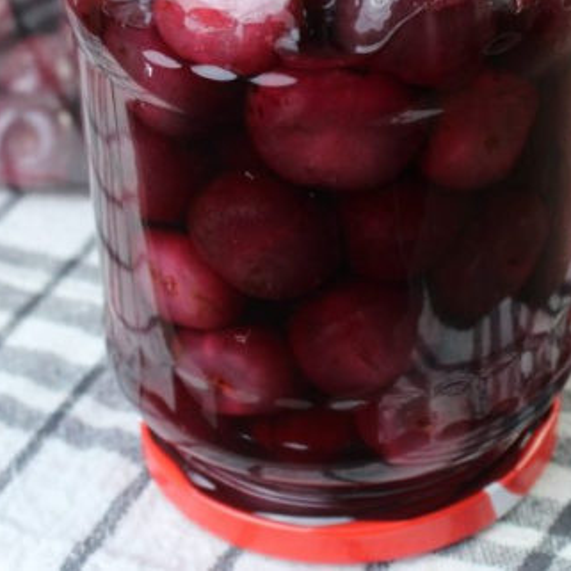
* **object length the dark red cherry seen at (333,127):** 3.0 cm
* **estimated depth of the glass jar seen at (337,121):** 41.8 cm
